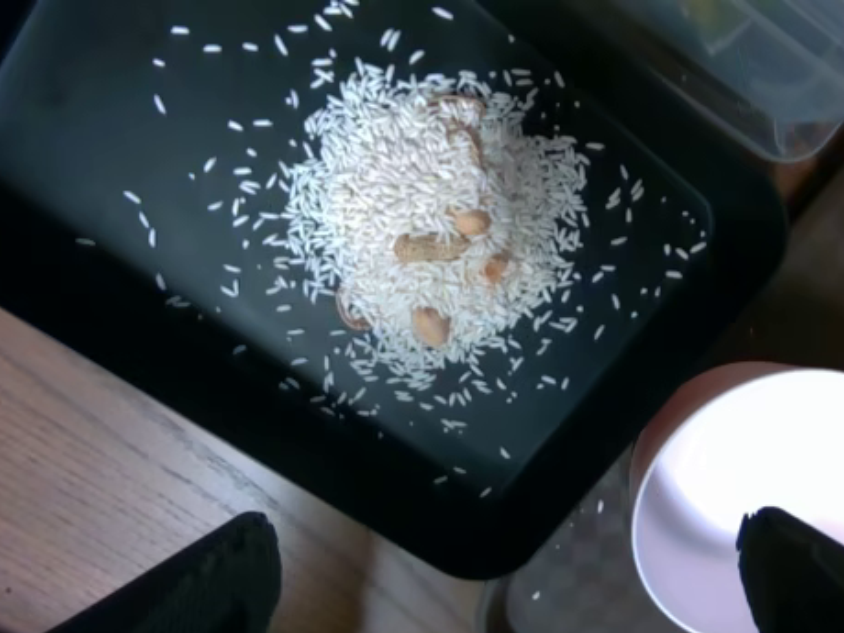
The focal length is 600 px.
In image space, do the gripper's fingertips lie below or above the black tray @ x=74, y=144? below
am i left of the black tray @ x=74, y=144 no
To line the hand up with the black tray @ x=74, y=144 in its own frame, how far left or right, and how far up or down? left 15.8 centimetres, up 3.9 centimetres
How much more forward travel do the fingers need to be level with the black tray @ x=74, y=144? ~15.3 centimetres
